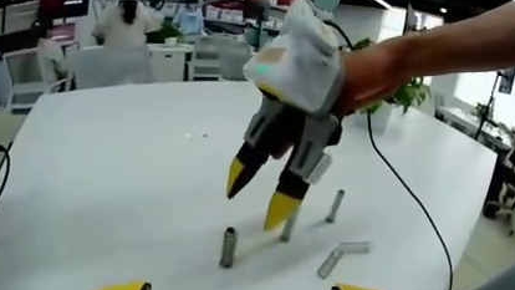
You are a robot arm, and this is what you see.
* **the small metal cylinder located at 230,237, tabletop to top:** 0.056 meters.
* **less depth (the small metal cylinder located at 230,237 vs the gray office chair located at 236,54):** The small metal cylinder.
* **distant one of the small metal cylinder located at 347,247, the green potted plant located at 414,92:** The green potted plant.
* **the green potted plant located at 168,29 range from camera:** 3.263 meters.
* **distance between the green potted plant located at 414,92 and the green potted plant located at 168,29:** 3.462 meters.
